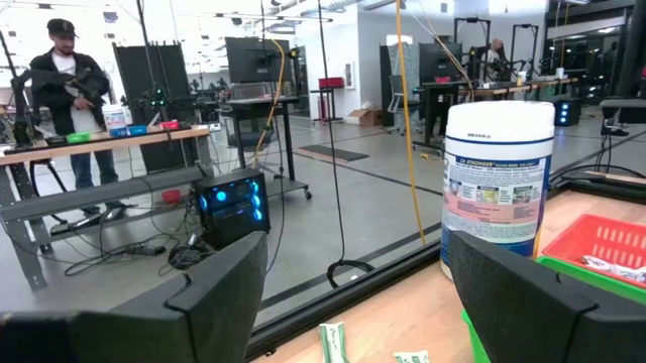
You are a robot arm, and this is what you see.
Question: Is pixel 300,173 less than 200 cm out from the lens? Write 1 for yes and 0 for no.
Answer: 0

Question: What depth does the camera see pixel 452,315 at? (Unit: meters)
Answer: 0.340 m

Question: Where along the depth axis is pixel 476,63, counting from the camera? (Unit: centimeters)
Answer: 368.5 cm

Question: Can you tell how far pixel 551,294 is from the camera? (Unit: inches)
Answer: 2.5 in

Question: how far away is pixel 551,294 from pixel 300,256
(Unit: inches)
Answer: 73.2 in

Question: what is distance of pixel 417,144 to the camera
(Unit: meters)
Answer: 3.772 m

